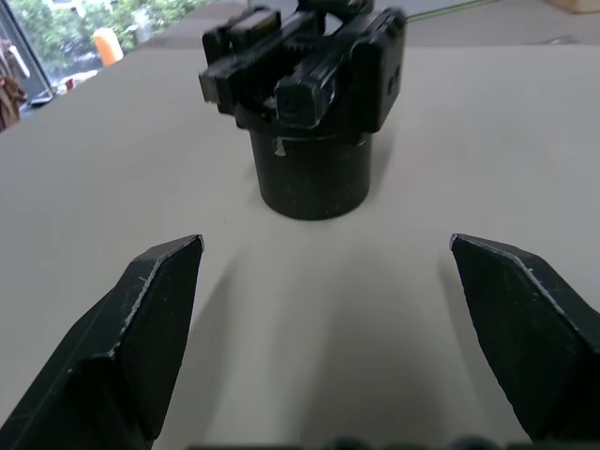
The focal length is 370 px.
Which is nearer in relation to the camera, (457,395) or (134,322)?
(134,322)

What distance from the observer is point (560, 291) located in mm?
66

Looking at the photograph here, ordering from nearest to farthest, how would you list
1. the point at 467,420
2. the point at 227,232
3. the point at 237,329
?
the point at 467,420, the point at 237,329, the point at 227,232

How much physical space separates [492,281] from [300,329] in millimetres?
54

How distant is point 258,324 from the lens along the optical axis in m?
0.112

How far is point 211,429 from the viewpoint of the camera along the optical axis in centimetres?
9.1

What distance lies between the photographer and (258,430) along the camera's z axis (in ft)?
0.295

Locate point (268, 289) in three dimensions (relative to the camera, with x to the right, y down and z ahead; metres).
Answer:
(-0.009, 0.021, 0.122)

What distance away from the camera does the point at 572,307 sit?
0.063 meters

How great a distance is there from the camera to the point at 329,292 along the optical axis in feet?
0.390

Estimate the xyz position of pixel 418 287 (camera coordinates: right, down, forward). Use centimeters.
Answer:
(3.8, 2.0, 11.7)

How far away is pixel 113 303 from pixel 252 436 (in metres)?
0.049

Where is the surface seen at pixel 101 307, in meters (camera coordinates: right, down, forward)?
(-0.034, 0.014, 0.064)

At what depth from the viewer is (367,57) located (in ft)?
0.307

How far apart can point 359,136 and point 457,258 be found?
0.164ft

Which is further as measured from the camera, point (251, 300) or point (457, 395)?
point (251, 300)

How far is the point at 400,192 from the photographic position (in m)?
0.155

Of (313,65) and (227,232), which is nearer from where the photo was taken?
(313,65)

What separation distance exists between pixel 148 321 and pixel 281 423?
0.046 meters

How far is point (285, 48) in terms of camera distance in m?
0.106

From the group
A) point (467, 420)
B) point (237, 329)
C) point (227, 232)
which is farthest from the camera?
point (227, 232)

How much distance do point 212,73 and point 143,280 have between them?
56 millimetres

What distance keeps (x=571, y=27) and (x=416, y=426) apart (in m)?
0.352
